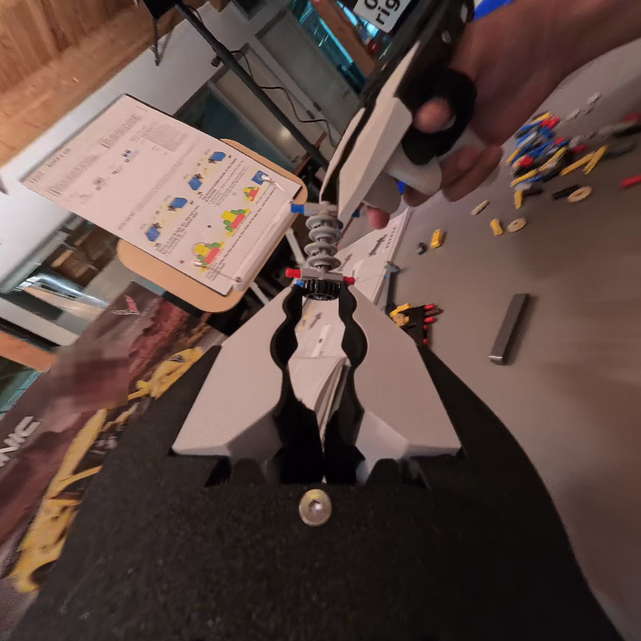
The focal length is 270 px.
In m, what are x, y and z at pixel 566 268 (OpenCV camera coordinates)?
(0.166, -0.035, 0.182)

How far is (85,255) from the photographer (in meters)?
3.598

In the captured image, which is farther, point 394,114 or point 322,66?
point 322,66

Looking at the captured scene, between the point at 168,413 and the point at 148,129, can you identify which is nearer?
the point at 168,413

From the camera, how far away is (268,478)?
0.752 ft

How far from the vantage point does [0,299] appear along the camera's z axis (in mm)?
2773

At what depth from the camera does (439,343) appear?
0.751ft

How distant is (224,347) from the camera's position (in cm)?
9.4

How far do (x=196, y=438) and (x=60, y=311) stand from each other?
14.174 feet

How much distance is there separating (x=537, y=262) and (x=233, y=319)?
2.240m

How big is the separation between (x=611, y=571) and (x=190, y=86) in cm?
513.5

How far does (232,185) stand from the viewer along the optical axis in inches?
21.35

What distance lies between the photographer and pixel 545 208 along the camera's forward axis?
0.224m

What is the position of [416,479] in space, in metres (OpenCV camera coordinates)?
(0.022, 0.036, 0.061)

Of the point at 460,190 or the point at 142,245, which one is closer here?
the point at 460,190

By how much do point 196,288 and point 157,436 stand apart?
1.523 ft

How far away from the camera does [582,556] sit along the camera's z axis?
110 mm
